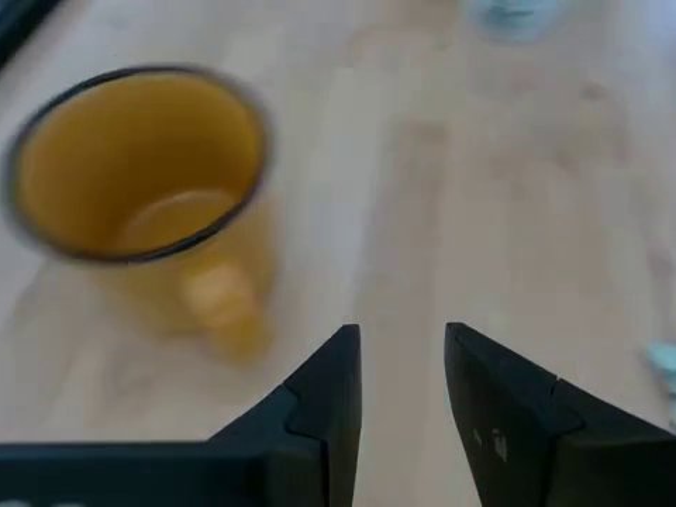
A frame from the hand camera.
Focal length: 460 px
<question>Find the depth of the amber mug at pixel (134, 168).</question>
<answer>26.0 cm</answer>
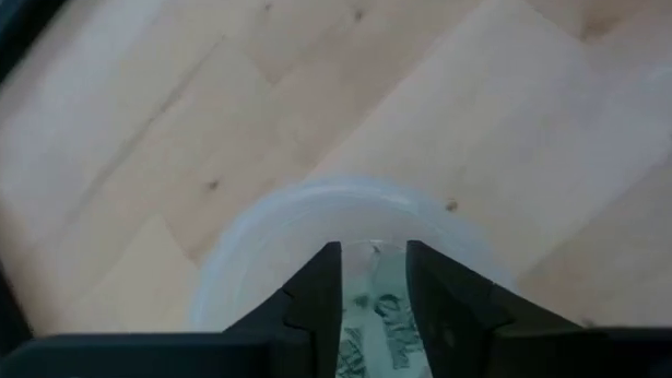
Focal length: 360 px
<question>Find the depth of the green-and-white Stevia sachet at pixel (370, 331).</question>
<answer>14.5 cm</answer>
